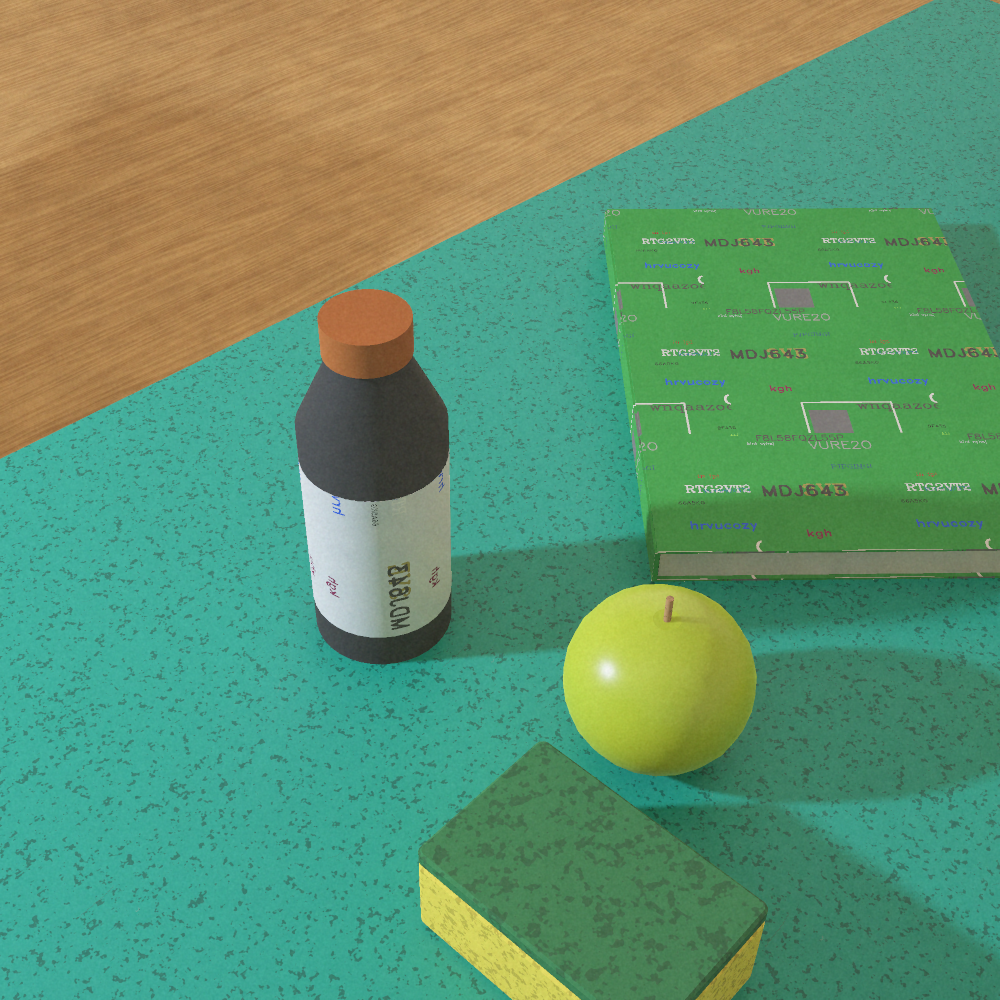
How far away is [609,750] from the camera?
470 mm

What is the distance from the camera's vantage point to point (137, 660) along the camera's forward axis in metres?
0.529

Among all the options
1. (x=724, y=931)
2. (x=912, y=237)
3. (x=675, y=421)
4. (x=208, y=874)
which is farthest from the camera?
(x=912, y=237)

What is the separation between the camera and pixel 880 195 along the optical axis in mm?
769

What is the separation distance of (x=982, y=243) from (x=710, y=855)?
404 millimetres

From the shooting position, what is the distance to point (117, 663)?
1.731 ft

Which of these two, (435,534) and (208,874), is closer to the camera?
(208,874)

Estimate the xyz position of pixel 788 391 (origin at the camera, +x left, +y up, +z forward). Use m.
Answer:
(-0.125, 0.047, 0.622)

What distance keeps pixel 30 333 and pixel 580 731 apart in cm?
150.2

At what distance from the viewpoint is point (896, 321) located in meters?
0.660

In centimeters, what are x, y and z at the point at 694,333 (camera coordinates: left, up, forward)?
(-8.8, 7.5, 65.1)

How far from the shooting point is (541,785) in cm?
44.3

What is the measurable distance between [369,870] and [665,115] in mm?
1944

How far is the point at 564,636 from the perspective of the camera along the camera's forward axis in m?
0.540

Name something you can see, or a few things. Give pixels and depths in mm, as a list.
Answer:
- sponge [583, 894]: 416 mm

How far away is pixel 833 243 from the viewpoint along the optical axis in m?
0.706

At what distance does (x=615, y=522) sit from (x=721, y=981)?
0.216 m

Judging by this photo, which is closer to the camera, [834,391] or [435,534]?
[435,534]
